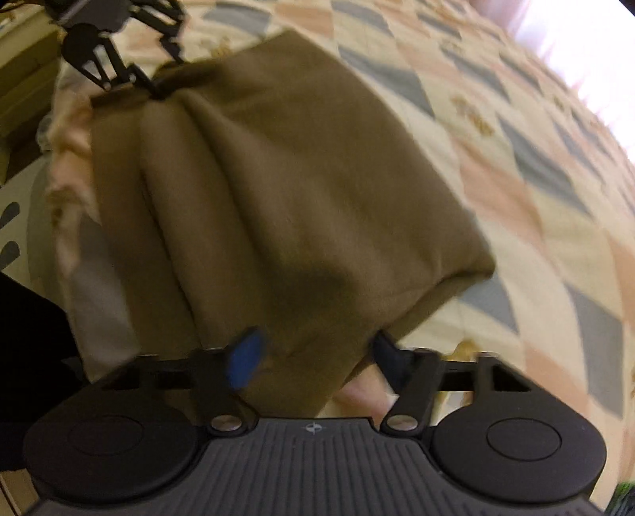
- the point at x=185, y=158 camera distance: 0.194 m.
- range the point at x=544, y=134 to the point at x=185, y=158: 0.582 m.
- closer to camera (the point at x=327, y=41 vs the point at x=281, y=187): The point at x=281, y=187.
